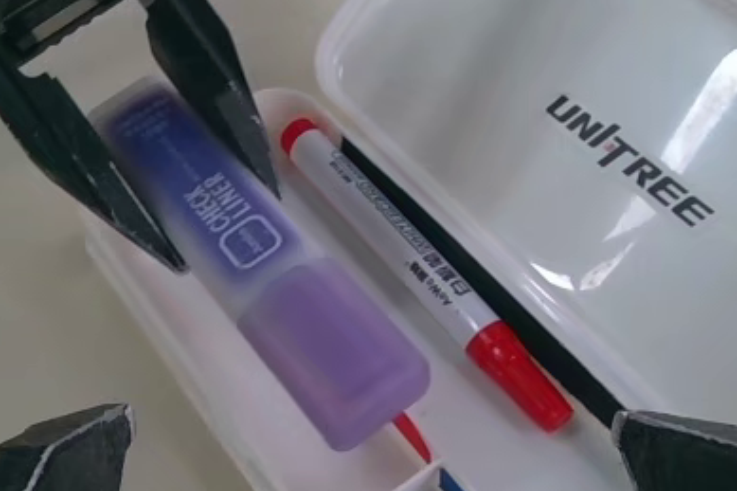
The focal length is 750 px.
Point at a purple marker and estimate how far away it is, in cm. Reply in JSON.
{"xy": [351, 368], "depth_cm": 14.8}
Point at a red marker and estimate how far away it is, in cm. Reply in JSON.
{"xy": [448, 296], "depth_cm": 21.0}
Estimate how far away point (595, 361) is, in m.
0.20
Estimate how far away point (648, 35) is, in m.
0.19
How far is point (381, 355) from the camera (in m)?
0.15
